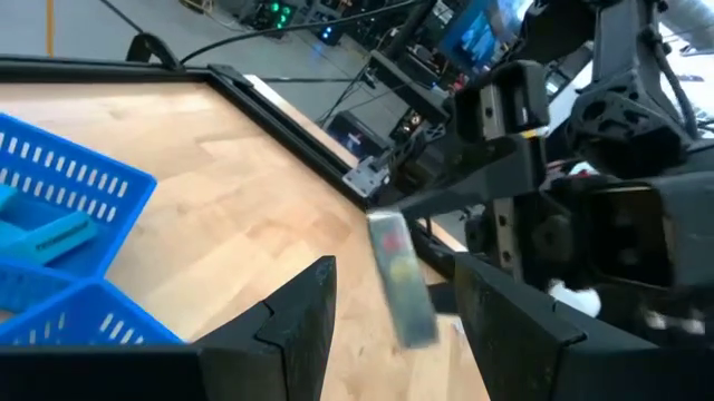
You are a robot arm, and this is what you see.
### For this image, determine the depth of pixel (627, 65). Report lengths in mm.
269 millimeters

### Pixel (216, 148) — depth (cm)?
48 centimeters

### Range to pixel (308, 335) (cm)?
7 centimeters

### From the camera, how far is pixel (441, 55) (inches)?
47 inches

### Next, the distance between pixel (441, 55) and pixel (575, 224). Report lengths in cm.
115 centimeters

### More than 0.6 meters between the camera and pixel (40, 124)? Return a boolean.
false

